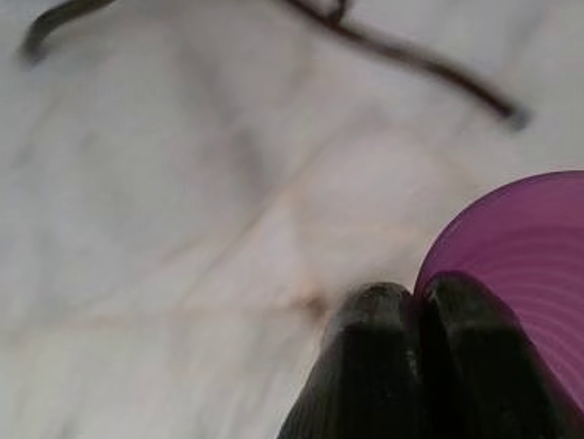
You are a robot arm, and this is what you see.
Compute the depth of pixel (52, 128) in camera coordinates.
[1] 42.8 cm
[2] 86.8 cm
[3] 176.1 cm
2
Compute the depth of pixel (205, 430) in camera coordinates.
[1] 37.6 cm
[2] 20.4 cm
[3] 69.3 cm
3
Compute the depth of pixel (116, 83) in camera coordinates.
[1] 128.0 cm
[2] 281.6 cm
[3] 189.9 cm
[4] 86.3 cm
4
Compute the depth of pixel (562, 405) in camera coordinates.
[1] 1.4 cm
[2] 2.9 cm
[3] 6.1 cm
3
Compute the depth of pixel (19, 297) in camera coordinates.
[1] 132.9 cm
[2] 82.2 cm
2
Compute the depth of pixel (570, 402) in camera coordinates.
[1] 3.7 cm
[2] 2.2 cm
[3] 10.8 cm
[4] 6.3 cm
4
